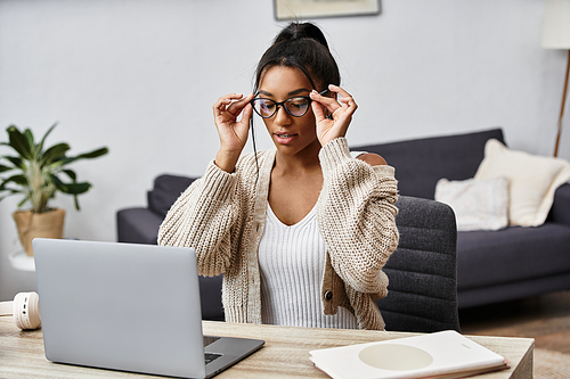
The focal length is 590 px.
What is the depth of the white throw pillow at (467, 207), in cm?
301.2
